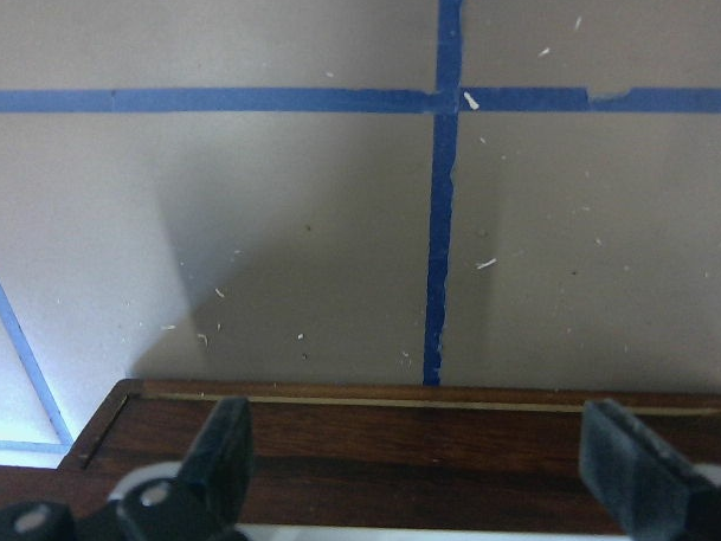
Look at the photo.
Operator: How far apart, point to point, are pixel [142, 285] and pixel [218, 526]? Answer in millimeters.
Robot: about 233 mm
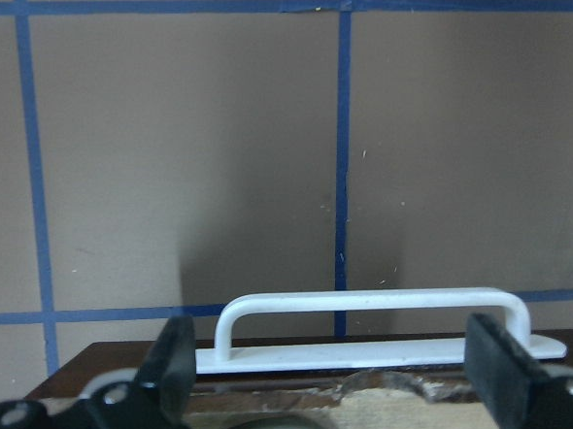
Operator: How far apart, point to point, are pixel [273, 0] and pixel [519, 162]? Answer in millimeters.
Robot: about 235 mm
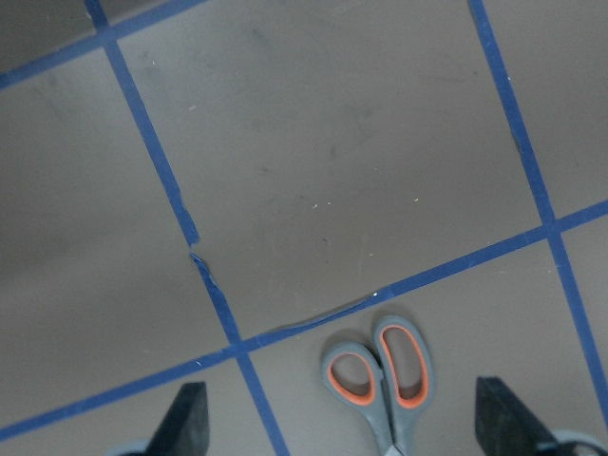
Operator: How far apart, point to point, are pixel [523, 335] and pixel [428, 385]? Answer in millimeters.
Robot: about 78 mm
